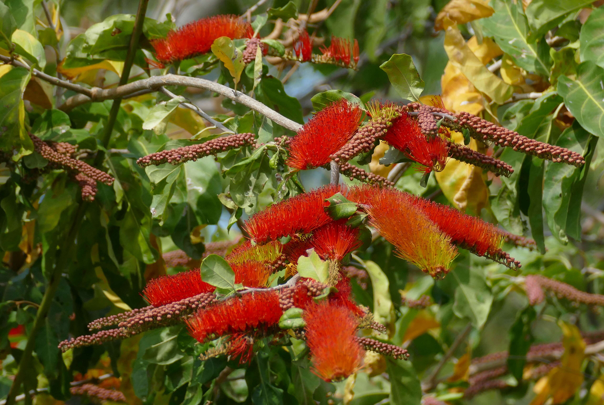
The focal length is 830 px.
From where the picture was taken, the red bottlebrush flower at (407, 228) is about 53.7 centimeters away.
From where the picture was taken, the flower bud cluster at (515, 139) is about 55.7 centimeters away.
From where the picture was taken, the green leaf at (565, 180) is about 77.3 centimeters away.
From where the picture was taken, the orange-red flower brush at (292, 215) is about 56.5 centimeters away.
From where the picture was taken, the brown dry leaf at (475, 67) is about 83.9 centimeters away.
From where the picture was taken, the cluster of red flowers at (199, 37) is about 73.9 centimeters away.
